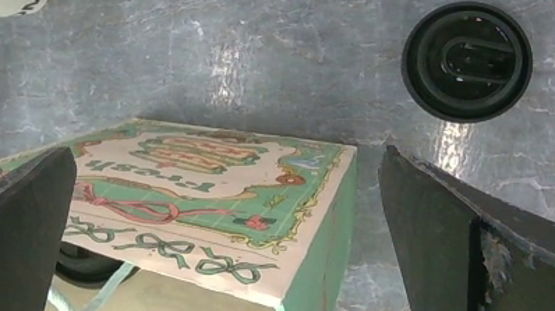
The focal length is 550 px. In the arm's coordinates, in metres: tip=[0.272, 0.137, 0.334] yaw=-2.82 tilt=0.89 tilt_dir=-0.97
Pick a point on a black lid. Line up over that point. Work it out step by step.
Black lid: at (466, 53)
Spot straight below the gripper: (354, 98)
Error right in the image ≈ 0.083 m
Error up in the image ≈ 0.035 m
Image right, in the arm's axes = (cos(yaw), sin(yaw)) = (cos(-2.82), sin(-2.82)) = (-0.949, -0.316)
Image up, in the arm's axes = (-sin(yaw), cos(yaw)) = (0.316, -0.949)
Move = error right × image right + error up × image up = 0.083 × (-0.949, -0.316) + 0.035 × (0.316, -0.949) = (-0.068, -0.059) m
Goal = tip + move = (0.272, 0.137) + (-0.068, -0.059) = (0.204, 0.078) m
Length of the move = √((-0.068)² + (-0.059)²) = 0.090 m
Lined up before the move (within 0.02 m)? 0.090 ≥ 0.02, so no
